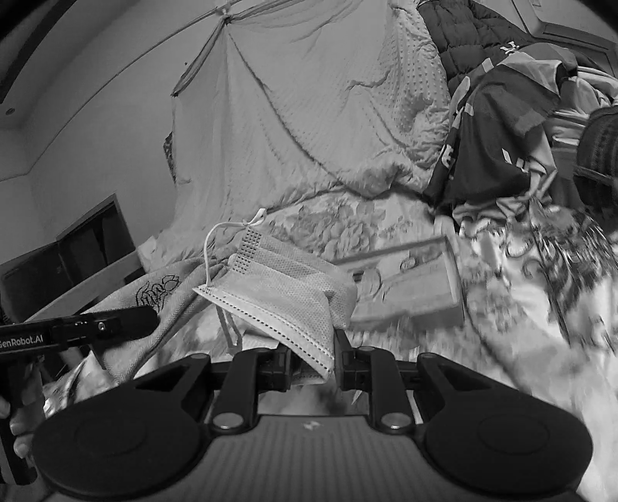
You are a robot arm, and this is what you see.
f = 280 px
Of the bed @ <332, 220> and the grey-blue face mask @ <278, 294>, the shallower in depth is the grey-blue face mask.
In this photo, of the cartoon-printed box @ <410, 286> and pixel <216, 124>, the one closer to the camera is the cartoon-printed box @ <410, 286>.
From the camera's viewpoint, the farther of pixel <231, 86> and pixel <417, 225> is pixel <231, 86>.
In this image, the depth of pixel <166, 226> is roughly 145.0 centimeters.
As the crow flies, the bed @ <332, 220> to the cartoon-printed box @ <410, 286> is 35.1 centimeters.
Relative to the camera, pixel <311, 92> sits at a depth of 96.4 centimeters.
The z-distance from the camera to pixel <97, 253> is 170.0 centimeters.
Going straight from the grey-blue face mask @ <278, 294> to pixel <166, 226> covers 155.7 centimeters.
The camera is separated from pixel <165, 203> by 141.2 centimeters.
